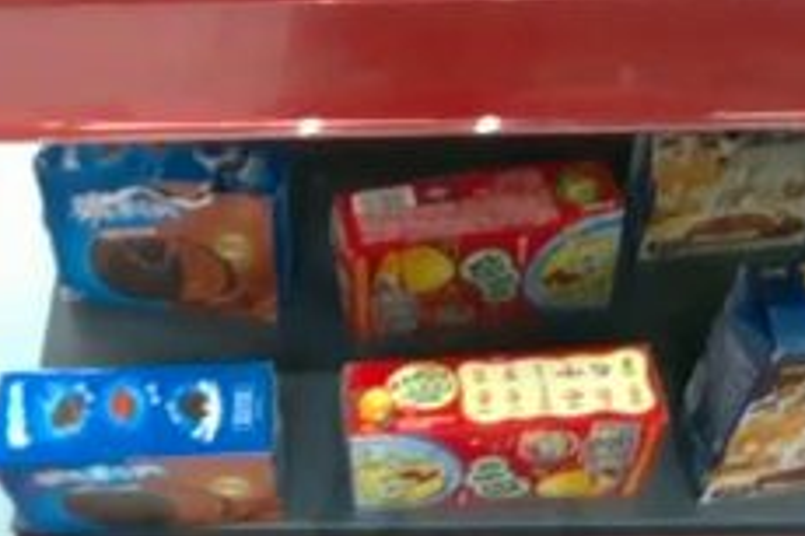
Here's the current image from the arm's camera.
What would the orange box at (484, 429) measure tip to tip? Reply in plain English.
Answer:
It's about 5.6 inches long.
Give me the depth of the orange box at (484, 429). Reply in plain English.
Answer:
It's roughly 20.9 inches from the lens.
